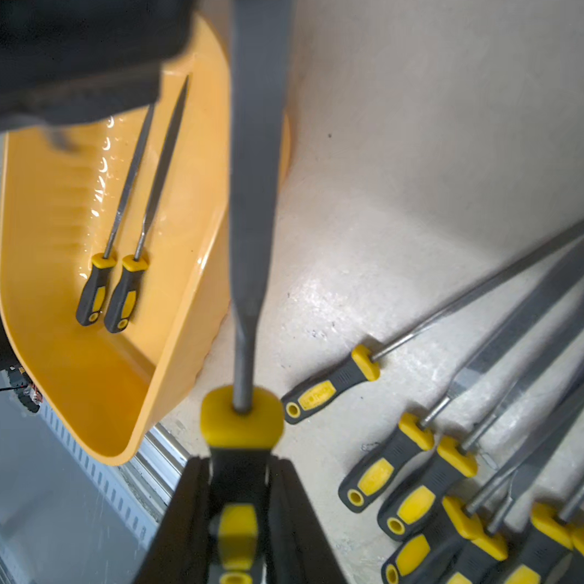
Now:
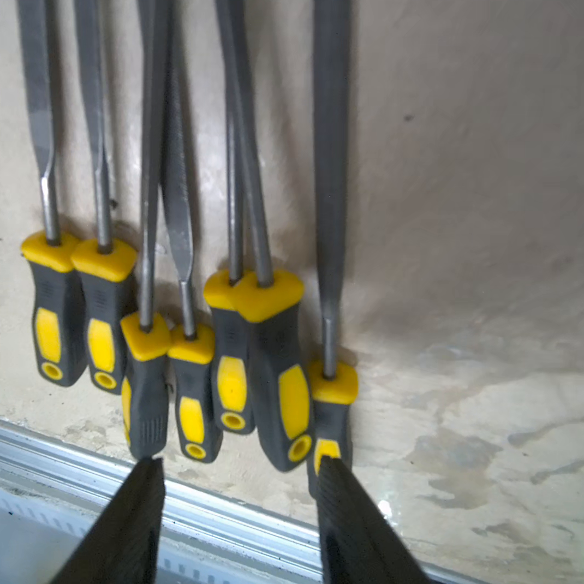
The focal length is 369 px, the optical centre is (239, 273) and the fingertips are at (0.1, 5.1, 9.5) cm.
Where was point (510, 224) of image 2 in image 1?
out of view
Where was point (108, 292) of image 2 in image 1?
[450, 477]
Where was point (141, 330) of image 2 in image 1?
[463, 513]
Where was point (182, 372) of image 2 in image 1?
[471, 555]
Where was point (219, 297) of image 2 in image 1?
[551, 529]
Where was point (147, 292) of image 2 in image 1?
[487, 494]
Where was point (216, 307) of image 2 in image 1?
[545, 533]
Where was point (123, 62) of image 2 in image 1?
[547, 374]
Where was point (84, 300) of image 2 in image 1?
[425, 472]
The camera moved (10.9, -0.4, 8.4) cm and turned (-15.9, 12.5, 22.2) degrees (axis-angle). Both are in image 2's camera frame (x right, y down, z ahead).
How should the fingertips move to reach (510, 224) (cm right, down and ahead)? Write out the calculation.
Same point in image 1: out of view, so can't triangulate
Estimated depth ≈ 8.0 cm
Right of the camera = (x - centre x) × depth / focal length = (510 - 239) × 8.0 / 369 = 5.9 cm
Down from the camera = (y - centre y) × depth / focal length = (224 - 273) × 8.0 / 369 = -1.1 cm
Offset = (right, down, depth) - fingertips = (5.9, -1.1, 8.0) - (0.1, 5.1, 9.5) = (5.8, -6.2, -1.5) cm
Between the fingers? no
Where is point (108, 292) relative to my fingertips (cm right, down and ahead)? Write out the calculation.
Same point in image 1: (450, 477)
Lens distortion: small
Without the rotation = (450, 477) rotated by (15.9, -12.5, -22.2) degrees = (376, 285)
Parallax in x = 376 - 108 = 268 px
Pixels from centre = 376 - 239 = 137 px
Depth = (focal length × move right - pixels from centre × move ahead) / parallax = (369 × 10.9 - 137 × 8.4) / 268 = (4022.1 - 1150.8) / 268 = 2871.3 / 268 = 10.7 cm
Right of the camera = (x - centre x) × depth / focal length = (108 - 239) × 10.7 / 369 = -3.8 cm
Down from the camera = (y - centre y) × depth / focal length = (292 - 273) × 10.7 / 369 = 0.6 cm
Offset = (right, down, depth) - fingertips = (-3.8, 0.6, 10.7) - (0.1, 5.1, 9.5) = (-3.9, -4.5, 1.2) cm
Between the fingers? no
